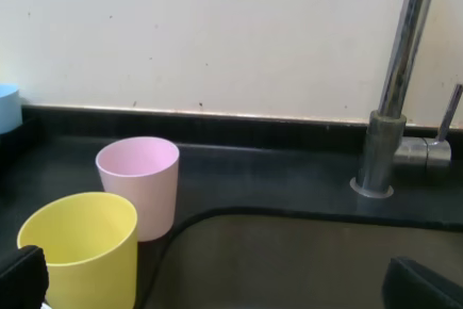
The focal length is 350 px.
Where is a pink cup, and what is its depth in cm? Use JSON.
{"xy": [136, 162], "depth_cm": 34.3}
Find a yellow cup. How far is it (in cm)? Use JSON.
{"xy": [82, 228], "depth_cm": 26.5}
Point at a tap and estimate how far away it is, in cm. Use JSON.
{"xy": [389, 150], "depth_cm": 37.1}
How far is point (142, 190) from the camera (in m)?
0.29
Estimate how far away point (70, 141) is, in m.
0.53
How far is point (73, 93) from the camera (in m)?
0.52
